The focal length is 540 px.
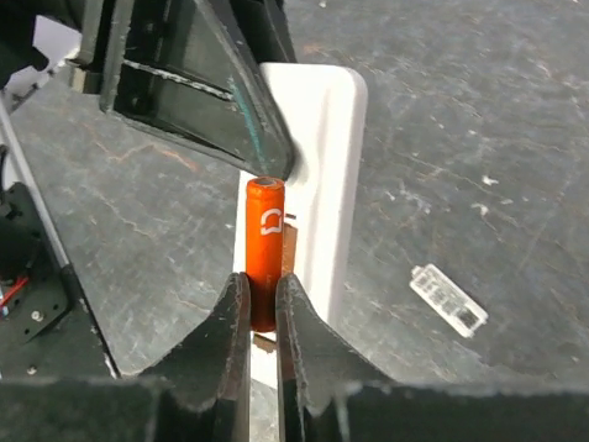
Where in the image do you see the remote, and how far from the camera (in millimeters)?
[329,161], 195 millimeters

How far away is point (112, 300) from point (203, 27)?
372 millimetres

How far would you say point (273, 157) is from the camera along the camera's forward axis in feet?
0.638

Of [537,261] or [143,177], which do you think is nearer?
[537,261]

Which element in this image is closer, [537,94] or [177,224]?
[537,94]

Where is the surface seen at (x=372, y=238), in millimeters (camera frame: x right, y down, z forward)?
(63, 15, 441)

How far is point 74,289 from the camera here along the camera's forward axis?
0.533 meters

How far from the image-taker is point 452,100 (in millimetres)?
462

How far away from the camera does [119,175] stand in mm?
574

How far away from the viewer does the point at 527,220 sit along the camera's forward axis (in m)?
0.402

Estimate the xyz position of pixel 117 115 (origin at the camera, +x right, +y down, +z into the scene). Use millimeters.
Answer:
(-72, -43, 214)

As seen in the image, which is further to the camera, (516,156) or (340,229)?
(516,156)

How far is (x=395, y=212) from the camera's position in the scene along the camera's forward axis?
1.451 ft

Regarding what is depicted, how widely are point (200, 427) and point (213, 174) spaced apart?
0.492 m

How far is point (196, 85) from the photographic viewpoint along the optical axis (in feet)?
0.674

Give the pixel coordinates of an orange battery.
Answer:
(266, 235)

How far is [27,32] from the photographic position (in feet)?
0.935

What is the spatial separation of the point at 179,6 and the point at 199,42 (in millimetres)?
17

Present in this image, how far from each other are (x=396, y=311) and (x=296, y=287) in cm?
29.4
